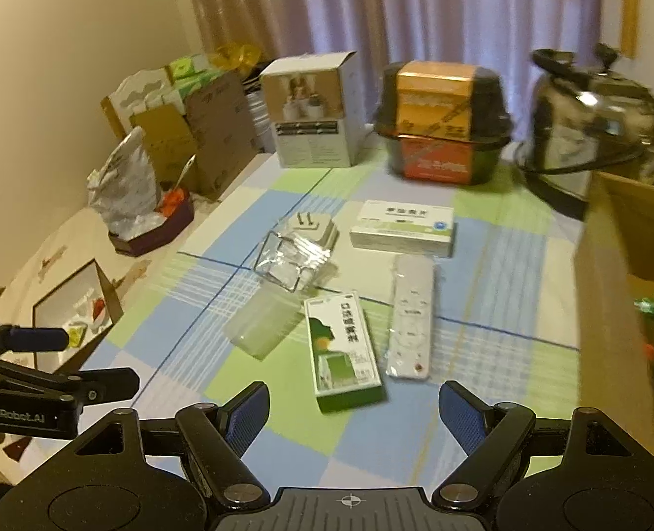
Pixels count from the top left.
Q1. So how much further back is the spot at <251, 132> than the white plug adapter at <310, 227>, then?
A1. ~1.012 metres

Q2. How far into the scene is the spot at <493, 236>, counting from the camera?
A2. ~0.438 metres

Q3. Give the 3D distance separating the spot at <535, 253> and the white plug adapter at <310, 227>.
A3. ~0.284 metres

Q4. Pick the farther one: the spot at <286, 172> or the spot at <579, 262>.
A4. the spot at <286, 172>

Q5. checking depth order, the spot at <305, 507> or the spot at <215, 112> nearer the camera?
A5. the spot at <305, 507>

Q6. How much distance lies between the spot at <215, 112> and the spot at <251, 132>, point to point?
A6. ~0.272 metres

